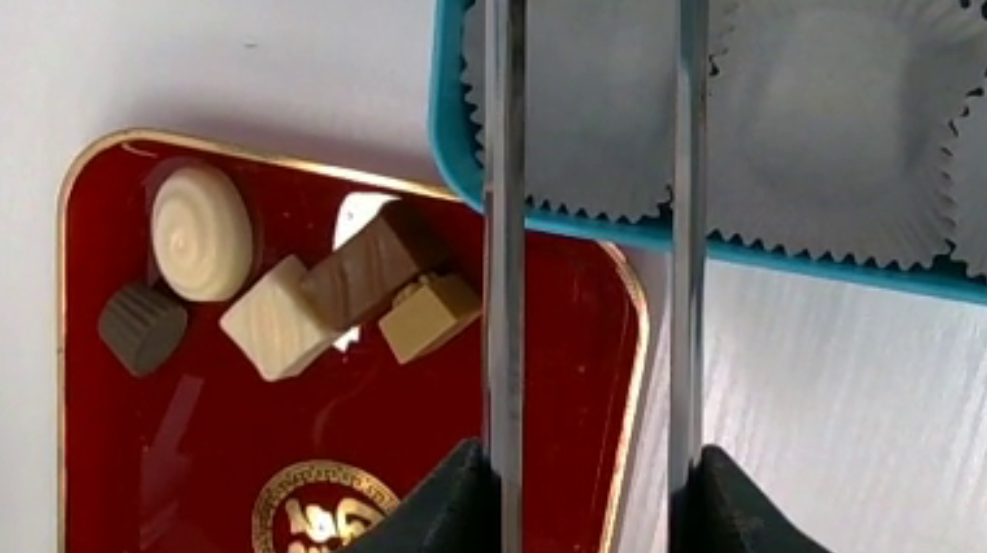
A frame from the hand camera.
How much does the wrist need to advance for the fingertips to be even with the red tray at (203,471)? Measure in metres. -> 0.087 m
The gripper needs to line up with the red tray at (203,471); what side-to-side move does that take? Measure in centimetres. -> left 12.2 cm
